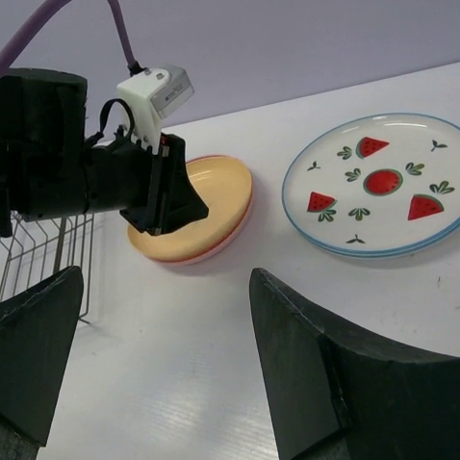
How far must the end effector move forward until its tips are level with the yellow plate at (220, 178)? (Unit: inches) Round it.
Still 14 in.
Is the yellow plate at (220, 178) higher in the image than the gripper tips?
Yes.
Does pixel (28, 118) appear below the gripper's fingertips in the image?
No.
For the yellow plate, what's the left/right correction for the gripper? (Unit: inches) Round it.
Close to 3 in to the right.
